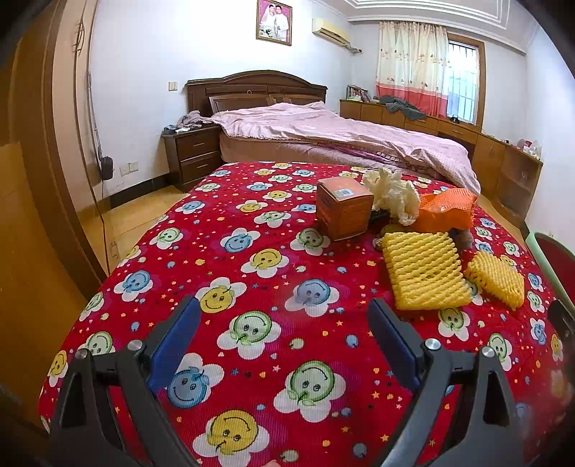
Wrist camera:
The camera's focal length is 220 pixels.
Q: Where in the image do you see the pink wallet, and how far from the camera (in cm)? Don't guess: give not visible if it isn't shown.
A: not visible
Q: At which pixel can you see an orange box, and how far away, in cm? Don't guess: give not visible if it isn't shown.
A: column 344, row 208, 19.9 cm
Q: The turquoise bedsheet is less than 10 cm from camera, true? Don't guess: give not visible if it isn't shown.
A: not visible
